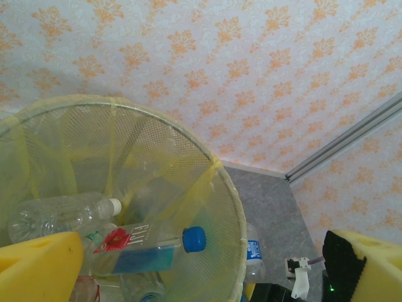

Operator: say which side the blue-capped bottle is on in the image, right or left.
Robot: Left
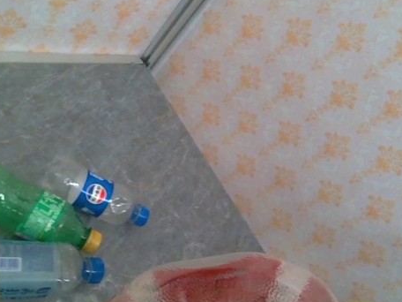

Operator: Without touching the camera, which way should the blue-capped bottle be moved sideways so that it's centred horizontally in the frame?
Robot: Right
